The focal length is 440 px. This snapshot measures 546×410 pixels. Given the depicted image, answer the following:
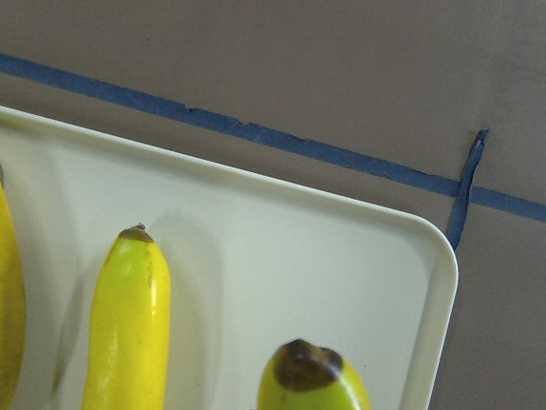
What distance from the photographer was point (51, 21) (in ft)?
0.789

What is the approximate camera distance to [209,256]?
9.67 inches

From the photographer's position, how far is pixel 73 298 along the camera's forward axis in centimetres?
24.1

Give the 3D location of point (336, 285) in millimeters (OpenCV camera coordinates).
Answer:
(36, 46, 250)

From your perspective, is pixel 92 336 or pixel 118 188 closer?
pixel 92 336

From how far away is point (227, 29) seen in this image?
24.7 centimetres

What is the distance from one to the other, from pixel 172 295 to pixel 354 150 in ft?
0.428

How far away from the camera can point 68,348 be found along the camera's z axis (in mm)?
242

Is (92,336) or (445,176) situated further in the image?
(445,176)

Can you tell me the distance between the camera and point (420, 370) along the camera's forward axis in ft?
0.825

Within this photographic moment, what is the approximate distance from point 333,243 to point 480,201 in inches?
3.59

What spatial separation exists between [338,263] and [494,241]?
0.312 feet

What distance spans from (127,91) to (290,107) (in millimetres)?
90

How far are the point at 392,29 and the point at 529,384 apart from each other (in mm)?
226

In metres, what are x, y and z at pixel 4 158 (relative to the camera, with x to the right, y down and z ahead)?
(-0.143, -0.025, 0.237)

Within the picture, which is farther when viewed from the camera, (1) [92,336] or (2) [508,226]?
(2) [508,226]

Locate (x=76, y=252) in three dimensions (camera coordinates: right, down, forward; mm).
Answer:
(-106, 26, 241)

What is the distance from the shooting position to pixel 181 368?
24.5 cm

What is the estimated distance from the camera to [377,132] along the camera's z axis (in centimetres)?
25.3

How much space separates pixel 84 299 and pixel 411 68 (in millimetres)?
224

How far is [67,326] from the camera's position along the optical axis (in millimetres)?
241
